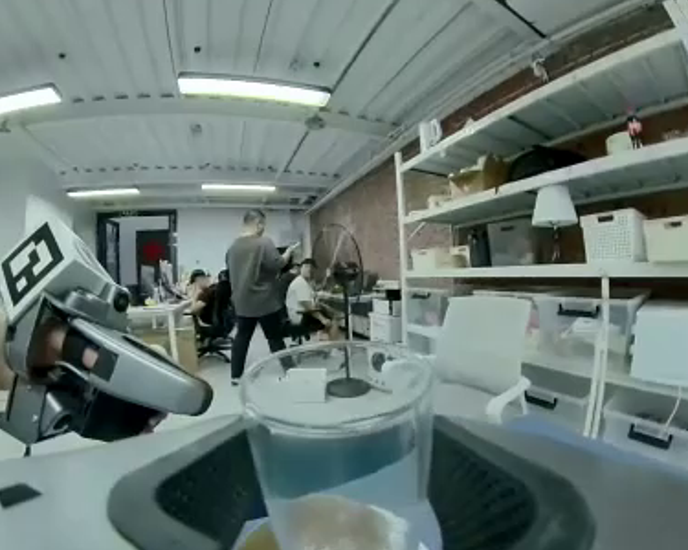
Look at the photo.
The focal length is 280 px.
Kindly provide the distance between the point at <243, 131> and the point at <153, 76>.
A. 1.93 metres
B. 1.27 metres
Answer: B
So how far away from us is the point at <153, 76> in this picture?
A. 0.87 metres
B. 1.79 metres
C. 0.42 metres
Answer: B
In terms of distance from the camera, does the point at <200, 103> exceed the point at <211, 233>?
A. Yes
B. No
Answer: B
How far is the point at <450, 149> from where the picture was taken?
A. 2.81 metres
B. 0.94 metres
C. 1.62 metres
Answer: C
